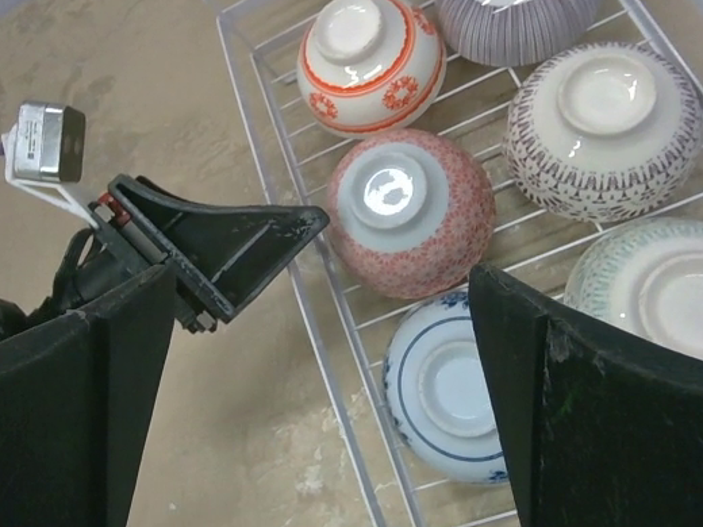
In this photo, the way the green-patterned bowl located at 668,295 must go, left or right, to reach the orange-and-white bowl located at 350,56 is left.
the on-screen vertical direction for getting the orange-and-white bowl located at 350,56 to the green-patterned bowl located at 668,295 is down
